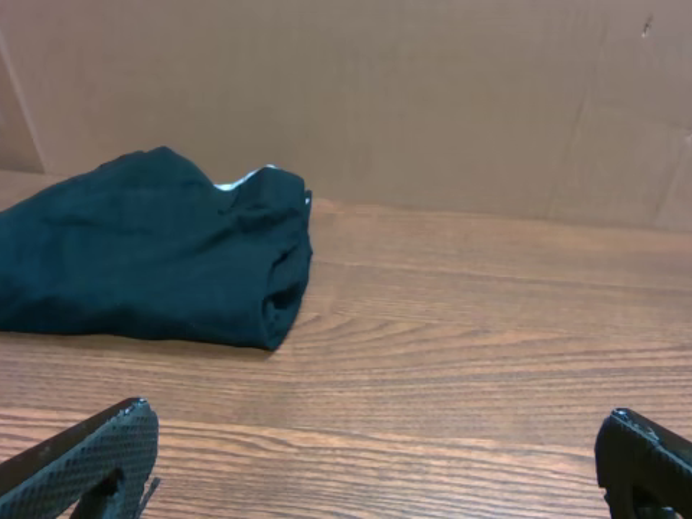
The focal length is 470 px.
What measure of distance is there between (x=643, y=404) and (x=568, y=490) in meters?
0.11

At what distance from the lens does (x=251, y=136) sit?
1.943 feet

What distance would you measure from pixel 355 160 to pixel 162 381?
0.36 meters

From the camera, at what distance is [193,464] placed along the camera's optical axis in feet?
0.91

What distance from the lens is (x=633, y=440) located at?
0.08 meters

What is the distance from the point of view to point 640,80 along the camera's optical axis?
51.2 centimetres

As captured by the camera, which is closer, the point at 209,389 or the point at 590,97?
the point at 209,389

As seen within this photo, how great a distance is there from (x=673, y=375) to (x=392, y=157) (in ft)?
1.25

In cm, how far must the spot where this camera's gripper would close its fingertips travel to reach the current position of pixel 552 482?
23.8

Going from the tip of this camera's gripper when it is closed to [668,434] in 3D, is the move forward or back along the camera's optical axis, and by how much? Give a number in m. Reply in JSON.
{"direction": "back", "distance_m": 0.020}

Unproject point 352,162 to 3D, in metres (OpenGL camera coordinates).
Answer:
(0.009, 0.124, -0.598)

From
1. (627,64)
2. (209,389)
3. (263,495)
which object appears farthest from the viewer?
(627,64)

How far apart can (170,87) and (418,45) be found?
0.967 ft

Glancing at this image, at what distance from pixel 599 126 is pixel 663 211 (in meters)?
0.16

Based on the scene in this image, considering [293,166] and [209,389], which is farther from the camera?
[293,166]

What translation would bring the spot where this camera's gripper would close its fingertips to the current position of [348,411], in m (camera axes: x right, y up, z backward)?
(-0.004, -0.069, -0.222)

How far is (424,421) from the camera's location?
0.31 m

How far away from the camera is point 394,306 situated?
0.42m

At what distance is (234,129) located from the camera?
58.9 centimetres

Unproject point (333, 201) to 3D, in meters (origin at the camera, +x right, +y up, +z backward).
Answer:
(-0.015, 0.077, -0.624)

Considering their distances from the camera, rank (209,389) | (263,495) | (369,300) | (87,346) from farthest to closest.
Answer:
1. (369,300)
2. (87,346)
3. (209,389)
4. (263,495)

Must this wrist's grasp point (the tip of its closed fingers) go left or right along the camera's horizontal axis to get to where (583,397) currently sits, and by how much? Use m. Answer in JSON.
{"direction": "right", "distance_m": 0.171}

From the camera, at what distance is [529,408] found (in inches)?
12.77

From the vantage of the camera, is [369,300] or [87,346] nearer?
[87,346]

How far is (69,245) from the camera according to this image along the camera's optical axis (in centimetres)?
39.4

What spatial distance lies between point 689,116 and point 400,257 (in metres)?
0.39

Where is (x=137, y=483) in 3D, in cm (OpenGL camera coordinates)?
(-4.0, -4.3, -9.2)
